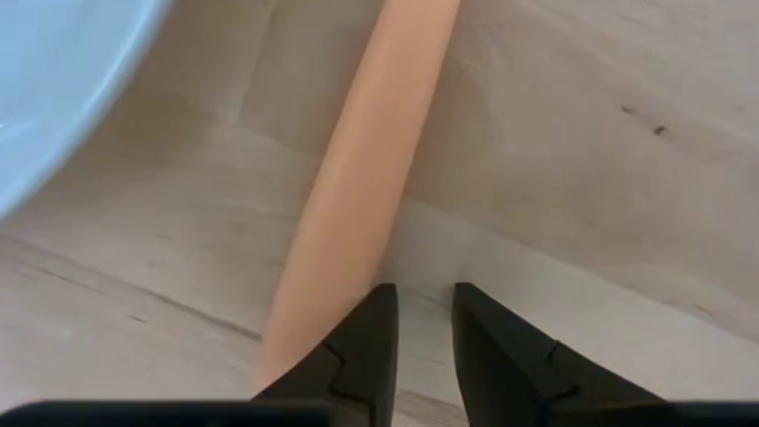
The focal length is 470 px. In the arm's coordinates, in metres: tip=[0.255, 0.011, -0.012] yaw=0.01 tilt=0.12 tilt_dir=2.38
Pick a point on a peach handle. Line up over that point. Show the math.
Peach handle: pixel (359, 146)
Going straight down, the gripper lands at: (429, 301)
Gap right in the picture ≈ -0.015 m
Gap up in the picture ≈ 0.037 m
Picture right, in the arm's axes = (cos(yaw), sin(yaw)) = (cos(0.01), sin(0.01)) = (1.000, 0.010)
Picture up, in the arm's axes = (-sin(yaw), cos(yaw)) = (-0.010, 1.000)
Move = gap right × picture right + gap up × picture up = -0.015 × (1.000, 0.010) + 0.037 × (-0.010, 1.000) = (-0.015, 0.037) m
New position = tip + move = (0.255, 0.011) + (-0.015, 0.037) = (0.240, 0.048) m
Length of the move = √((-0.015)² + 0.037²) = 0.040 m
Lined up before moving (within 0.02 m)? 0.040 ≥ 0.02, so no
